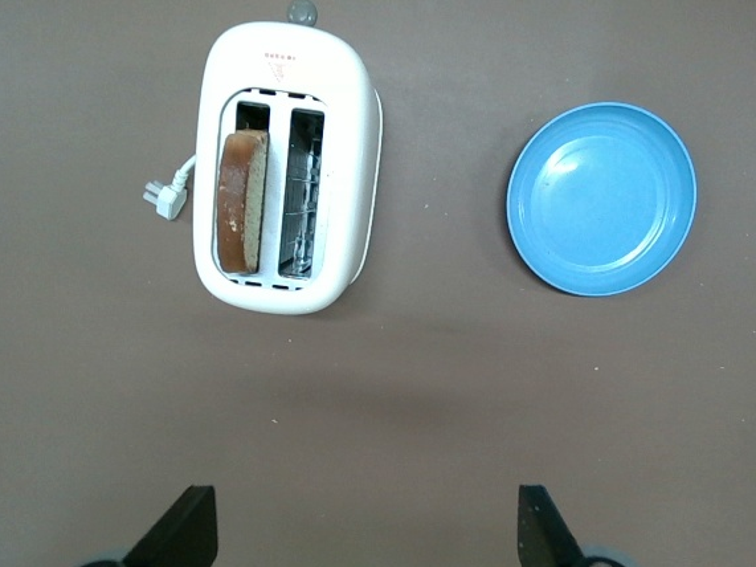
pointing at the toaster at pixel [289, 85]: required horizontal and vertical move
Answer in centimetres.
7.4 centimetres to the left, then 20.4 centimetres up

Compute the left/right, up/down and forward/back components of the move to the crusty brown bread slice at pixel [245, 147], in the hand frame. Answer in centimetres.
9.6 centimetres to the left, then 15.0 centimetres up, then 19.7 centimetres forward

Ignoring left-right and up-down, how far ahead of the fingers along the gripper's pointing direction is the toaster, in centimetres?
approx. 23.4 centimetres

